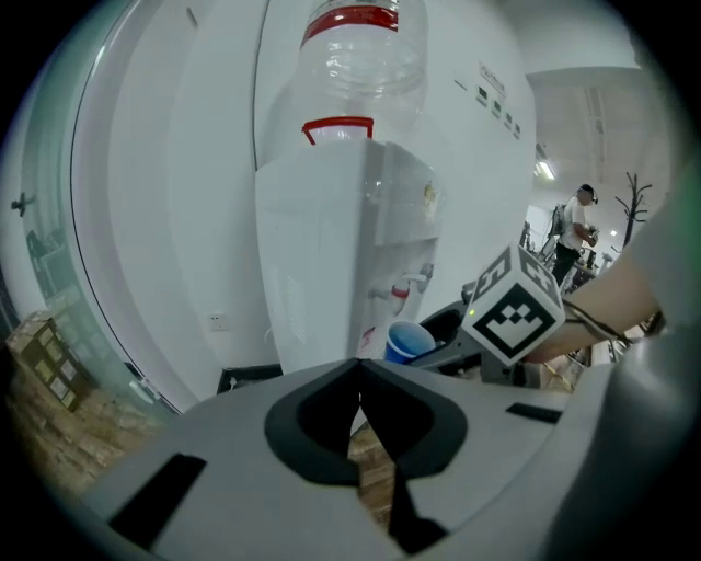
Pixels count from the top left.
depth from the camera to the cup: 25.0 centimetres.
